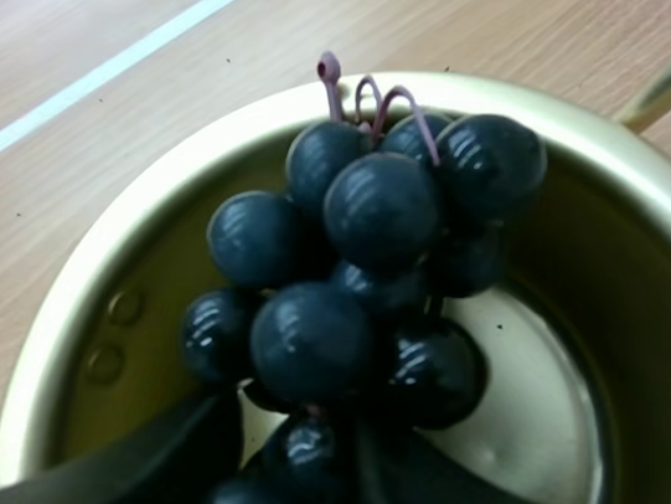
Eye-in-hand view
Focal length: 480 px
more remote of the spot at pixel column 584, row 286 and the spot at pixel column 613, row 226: spot at pixel column 584, row 286
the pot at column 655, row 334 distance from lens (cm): 10.6
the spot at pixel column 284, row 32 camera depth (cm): 21.9
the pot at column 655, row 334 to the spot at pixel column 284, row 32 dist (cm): 18.9
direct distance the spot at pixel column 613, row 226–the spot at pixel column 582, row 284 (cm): 2.9
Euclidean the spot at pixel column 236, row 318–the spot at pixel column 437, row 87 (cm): 6.7
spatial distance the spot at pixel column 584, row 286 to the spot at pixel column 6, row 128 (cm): 26.9
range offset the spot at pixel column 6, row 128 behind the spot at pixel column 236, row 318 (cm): 15.0
